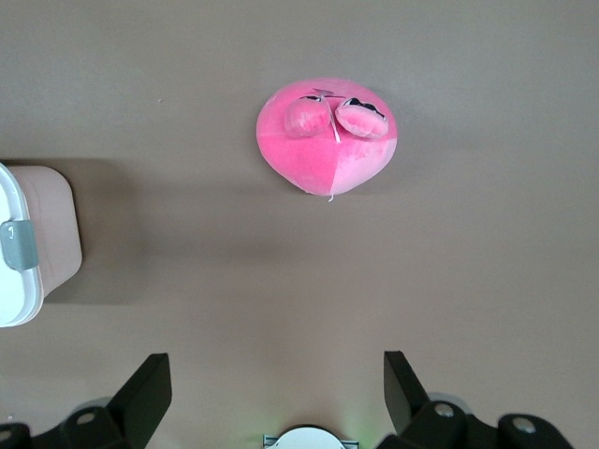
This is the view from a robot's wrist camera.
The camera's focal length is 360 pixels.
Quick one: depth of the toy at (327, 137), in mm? About 405 millimetres from the camera.
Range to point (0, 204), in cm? That's 45.8 centimetres.
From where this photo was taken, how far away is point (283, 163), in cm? Roughly 46.0 centimetres from the viewpoint.
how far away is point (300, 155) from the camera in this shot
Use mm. Around 431 millimetres.
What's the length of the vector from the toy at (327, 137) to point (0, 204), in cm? Somewhere around 42.3 centimetres.
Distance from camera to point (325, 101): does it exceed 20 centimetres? yes
